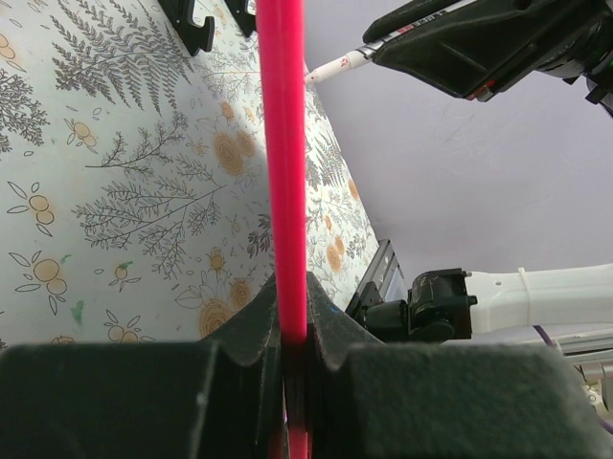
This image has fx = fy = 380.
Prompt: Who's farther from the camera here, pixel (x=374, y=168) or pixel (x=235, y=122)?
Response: pixel (x=374, y=168)

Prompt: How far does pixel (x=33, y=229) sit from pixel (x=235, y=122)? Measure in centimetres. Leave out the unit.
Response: 24.8

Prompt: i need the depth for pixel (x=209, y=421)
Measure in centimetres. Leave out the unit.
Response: 3.8

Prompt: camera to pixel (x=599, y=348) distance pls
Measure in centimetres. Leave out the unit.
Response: 67.6

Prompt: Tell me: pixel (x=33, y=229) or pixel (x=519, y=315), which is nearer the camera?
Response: pixel (x=33, y=229)

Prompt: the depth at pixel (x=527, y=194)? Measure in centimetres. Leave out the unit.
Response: 67.4

